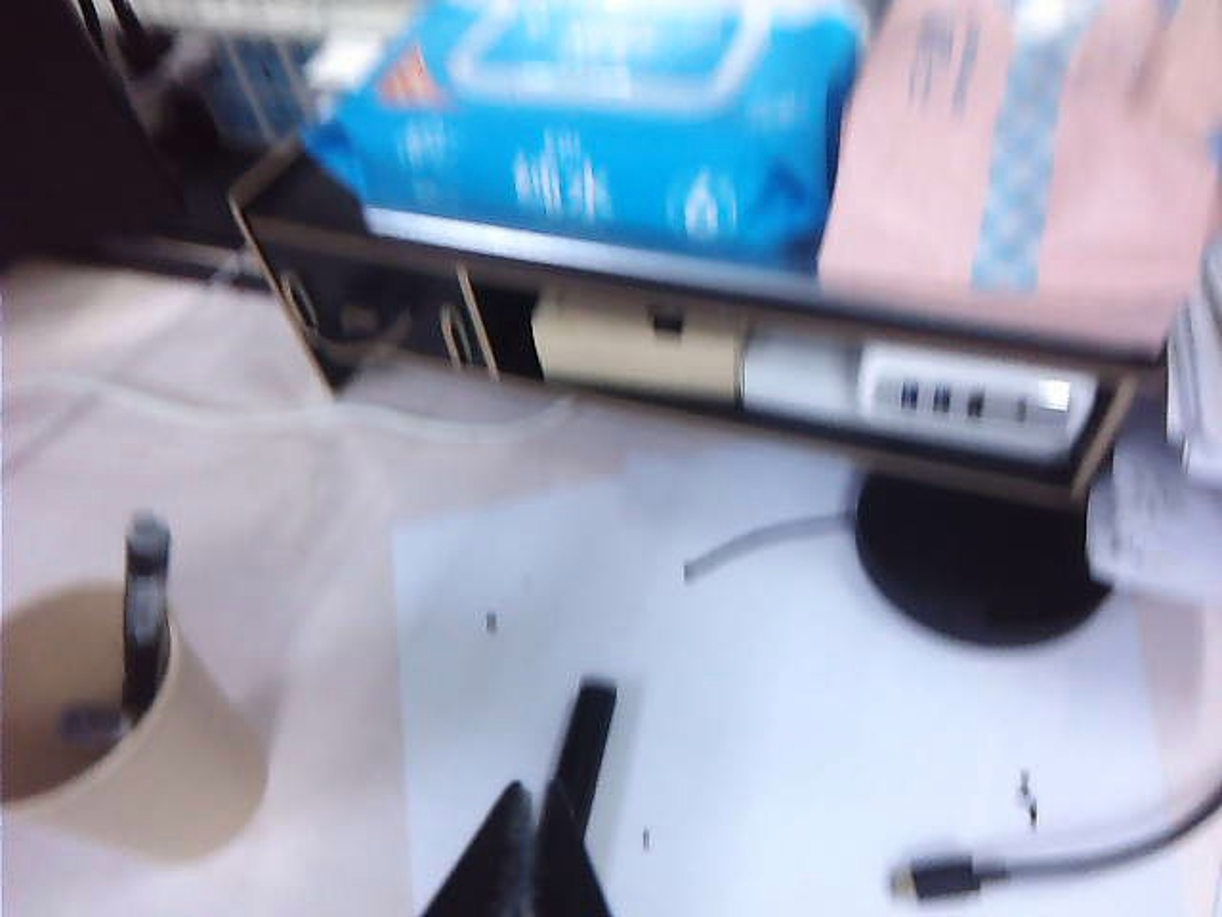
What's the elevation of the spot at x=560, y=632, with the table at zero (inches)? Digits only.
0.0
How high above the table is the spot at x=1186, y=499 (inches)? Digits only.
2.5
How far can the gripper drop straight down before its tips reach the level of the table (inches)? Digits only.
8.5
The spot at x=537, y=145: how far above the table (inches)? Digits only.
6.0
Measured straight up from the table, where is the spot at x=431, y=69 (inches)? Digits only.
6.3
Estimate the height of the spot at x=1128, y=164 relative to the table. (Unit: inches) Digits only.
6.4
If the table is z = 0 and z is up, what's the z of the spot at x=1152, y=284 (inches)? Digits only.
5.6
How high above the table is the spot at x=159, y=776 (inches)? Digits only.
2.6
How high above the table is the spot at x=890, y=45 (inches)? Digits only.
7.0
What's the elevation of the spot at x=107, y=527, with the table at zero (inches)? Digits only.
0.0
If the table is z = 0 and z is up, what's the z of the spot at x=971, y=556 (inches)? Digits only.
0.7
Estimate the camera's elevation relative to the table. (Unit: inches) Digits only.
12.3
